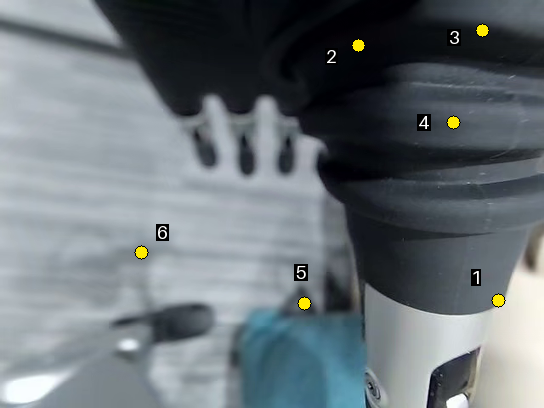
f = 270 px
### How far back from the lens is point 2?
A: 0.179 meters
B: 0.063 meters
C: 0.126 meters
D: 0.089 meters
B

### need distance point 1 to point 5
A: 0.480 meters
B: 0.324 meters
A

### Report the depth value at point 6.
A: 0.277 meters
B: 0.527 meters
B

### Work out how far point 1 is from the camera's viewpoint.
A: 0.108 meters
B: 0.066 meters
A

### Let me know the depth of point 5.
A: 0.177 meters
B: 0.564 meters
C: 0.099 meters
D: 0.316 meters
B

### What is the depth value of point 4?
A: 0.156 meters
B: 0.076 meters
B

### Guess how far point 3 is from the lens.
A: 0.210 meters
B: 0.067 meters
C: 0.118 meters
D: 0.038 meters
B

